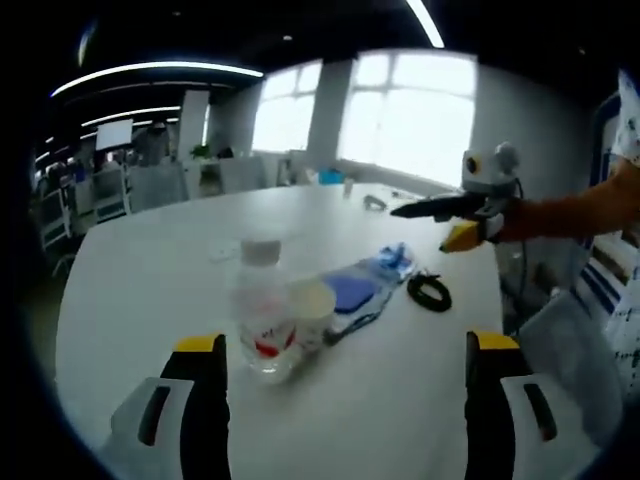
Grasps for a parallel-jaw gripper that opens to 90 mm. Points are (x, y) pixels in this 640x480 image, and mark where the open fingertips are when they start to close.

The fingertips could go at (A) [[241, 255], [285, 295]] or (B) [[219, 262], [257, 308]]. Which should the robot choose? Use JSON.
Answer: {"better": "A", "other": "slips"}

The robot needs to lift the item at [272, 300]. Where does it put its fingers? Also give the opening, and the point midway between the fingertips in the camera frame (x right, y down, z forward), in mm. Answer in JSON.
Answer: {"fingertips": [[233, 281], [288, 271]], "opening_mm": 47, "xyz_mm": [-61, 24, 158]}

